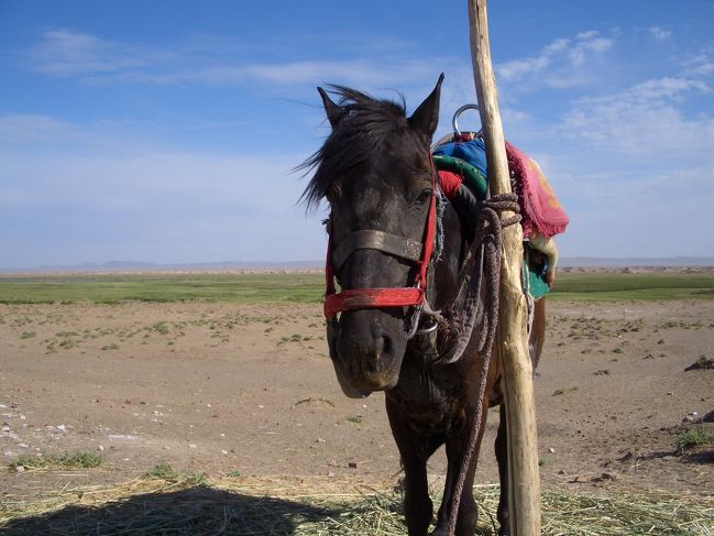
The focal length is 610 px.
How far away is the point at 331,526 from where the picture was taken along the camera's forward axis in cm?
491

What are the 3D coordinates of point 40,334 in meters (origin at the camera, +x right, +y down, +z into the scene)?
(-11.88, 2.47, 22.97)

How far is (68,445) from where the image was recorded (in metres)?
7.85

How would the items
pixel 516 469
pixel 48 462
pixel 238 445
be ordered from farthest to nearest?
pixel 238 445, pixel 48 462, pixel 516 469

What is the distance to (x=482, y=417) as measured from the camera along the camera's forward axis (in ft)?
10.8

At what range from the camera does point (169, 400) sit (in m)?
11.9

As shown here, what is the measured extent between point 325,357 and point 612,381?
26.5ft

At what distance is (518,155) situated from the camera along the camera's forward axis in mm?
3886

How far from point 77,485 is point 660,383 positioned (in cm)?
1133

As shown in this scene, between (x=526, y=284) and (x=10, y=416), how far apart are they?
8.45m

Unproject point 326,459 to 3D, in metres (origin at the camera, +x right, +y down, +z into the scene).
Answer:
(-0.41, 2.55, 8.18)

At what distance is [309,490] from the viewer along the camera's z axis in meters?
5.84

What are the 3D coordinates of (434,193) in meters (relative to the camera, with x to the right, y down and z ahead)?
(0.37, -0.36, 2.91)

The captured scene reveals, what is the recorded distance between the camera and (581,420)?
10128mm

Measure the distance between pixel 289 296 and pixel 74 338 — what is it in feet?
90.3

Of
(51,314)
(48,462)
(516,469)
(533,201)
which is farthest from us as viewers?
(51,314)

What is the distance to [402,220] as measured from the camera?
8.83 feet

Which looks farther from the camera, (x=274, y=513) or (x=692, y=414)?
(x=692, y=414)

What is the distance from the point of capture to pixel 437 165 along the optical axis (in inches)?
146

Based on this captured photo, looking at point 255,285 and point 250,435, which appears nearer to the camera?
point 250,435

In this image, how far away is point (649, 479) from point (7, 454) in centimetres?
713

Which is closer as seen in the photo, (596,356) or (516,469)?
(516,469)

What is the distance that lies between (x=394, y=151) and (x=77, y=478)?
207 inches
